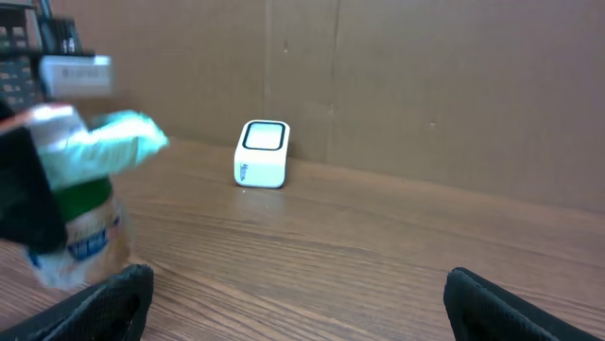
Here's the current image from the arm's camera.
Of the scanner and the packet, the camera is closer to the packet.
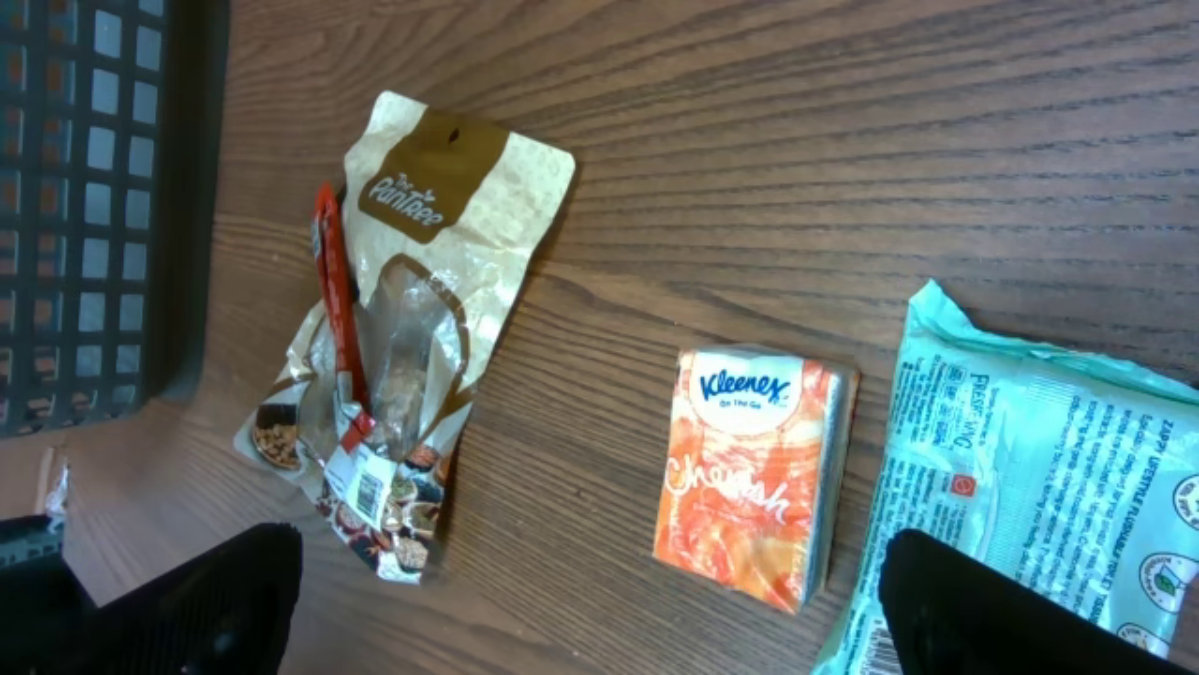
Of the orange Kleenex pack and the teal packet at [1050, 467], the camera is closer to the teal packet.
